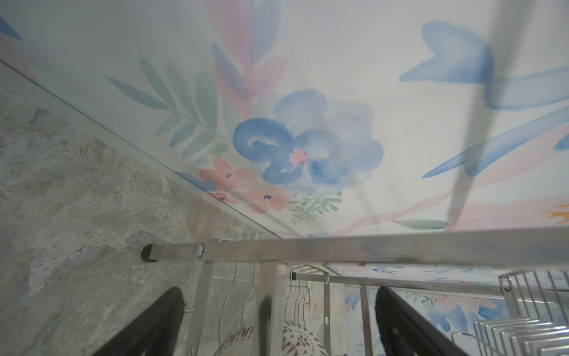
The rack @ (x=508, y=249) — left of the gripper or not? (yes/no)
=> No.
Compute the depth of the rack @ (x=508, y=249) in camera coordinates. Answer in cm.
=> 7.5
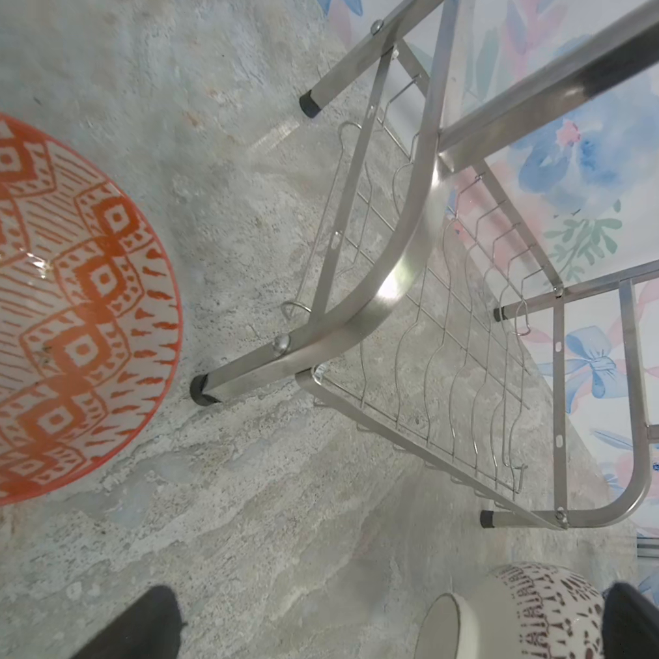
The steel dish rack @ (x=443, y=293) — left of the gripper or not? (yes/no)
=> No.
Compute the depth of the steel dish rack in camera coordinates. Answer in cm.
=> 45.5
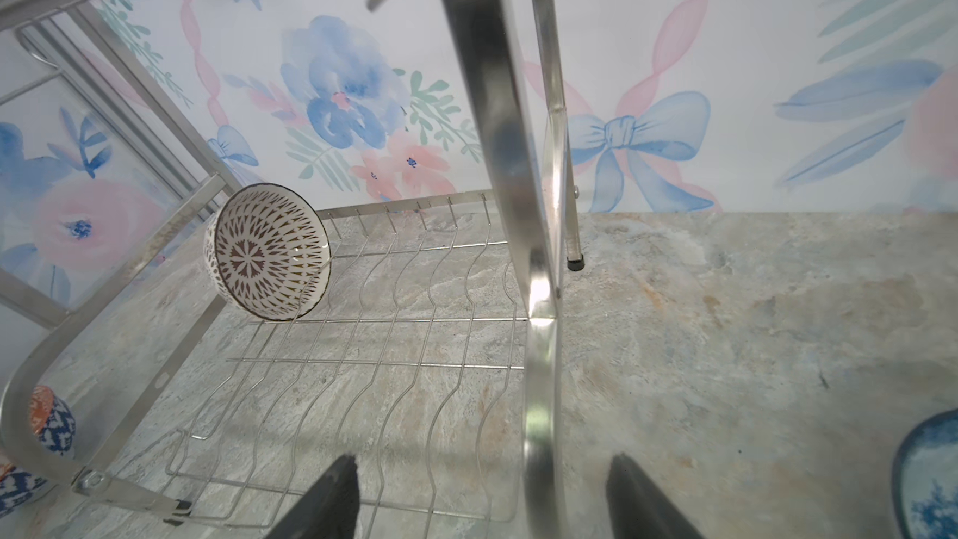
The white bowl @ (x=266, y=246) — left of the gripper or not? (yes/no)
=> Yes.
Compute the depth of the white bowl @ (x=266, y=246) in camera coordinates. Answer in cm.
=> 34.8
